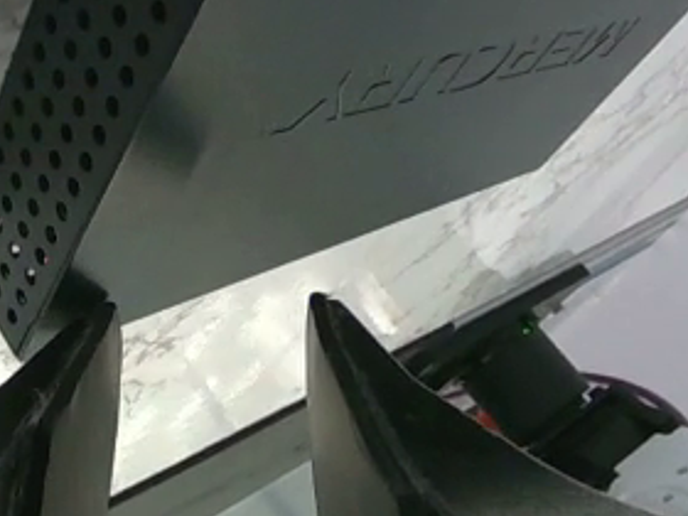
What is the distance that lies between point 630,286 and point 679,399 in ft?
0.357

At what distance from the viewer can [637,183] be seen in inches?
22.27

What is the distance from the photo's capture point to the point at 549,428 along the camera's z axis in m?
0.600

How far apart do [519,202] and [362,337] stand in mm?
293

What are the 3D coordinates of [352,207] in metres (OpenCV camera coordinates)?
(0.001, -0.010, 0.183)

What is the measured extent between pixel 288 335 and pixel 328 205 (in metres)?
0.177

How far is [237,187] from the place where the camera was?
142 mm

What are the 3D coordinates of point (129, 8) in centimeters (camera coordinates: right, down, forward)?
(-2.5, -2.9, 10.7)

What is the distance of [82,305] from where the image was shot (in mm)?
140

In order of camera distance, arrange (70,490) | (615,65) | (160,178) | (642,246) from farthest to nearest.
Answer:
(642,246), (615,65), (160,178), (70,490)

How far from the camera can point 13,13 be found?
0.386 feet

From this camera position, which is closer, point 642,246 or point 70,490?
point 70,490

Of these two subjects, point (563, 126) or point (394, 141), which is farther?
point (563, 126)

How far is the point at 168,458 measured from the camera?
38.2cm

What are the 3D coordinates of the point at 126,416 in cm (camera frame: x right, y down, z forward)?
(-6.8, 4.9, 29.7)

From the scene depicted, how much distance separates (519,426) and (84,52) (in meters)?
0.525

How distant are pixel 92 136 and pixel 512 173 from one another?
0.140m

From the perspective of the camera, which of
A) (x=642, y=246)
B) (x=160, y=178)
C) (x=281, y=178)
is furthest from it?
(x=642, y=246)

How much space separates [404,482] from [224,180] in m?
0.066

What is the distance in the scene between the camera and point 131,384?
0.274m

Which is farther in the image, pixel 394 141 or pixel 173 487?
pixel 173 487

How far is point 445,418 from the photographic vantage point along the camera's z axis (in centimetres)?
9.9

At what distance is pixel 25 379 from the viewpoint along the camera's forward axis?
10.5cm
